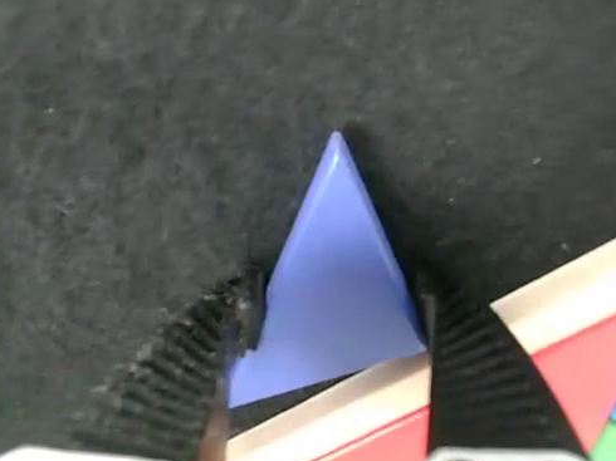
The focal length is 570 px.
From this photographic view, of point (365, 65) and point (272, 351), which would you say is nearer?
point (365, 65)

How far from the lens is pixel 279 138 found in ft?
0.321

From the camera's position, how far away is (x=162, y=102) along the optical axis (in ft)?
0.314

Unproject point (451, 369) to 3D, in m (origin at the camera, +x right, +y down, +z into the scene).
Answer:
(0.024, 0.024, 0.097)

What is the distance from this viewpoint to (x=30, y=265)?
0.379 feet

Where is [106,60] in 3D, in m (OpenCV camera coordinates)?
(-0.032, -0.027, 0.092)

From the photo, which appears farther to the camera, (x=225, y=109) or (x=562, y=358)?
(x=562, y=358)

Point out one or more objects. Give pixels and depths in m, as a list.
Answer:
- blue-violet triangle (332, 279): 0.107 m

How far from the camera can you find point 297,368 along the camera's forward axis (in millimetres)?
123

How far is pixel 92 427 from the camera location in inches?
3.42

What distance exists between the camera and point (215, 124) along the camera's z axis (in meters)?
0.097

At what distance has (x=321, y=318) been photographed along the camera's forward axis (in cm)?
11.3

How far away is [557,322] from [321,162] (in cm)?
5.8

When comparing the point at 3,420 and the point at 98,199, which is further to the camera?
the point at 3,420

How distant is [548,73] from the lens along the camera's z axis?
0.293 feet

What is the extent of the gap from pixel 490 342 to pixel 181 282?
0.198 ft

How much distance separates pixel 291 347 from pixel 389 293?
25 mm

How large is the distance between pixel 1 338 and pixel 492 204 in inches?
4.15
